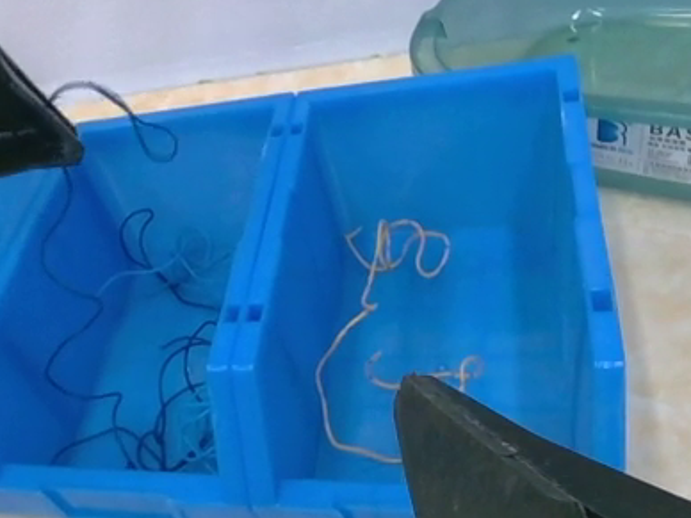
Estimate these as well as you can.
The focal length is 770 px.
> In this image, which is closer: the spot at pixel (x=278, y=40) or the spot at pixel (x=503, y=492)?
Looks like the spot at pixel (x=503, y=492).
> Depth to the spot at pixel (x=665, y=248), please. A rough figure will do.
48 cm.
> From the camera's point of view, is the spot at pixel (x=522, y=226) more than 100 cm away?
No.
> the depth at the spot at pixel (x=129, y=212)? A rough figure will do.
The spot at pixel (x=129, y=212) sits about 52 cm away.
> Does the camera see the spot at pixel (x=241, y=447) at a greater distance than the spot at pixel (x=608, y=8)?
No.
